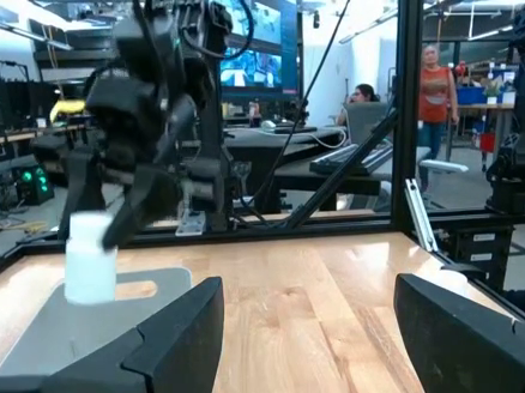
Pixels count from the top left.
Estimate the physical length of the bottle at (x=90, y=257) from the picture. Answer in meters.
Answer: 0.075m, roughly.
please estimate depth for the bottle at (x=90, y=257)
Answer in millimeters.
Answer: The bottle at (x=90, y=257) sits about 304mm away.
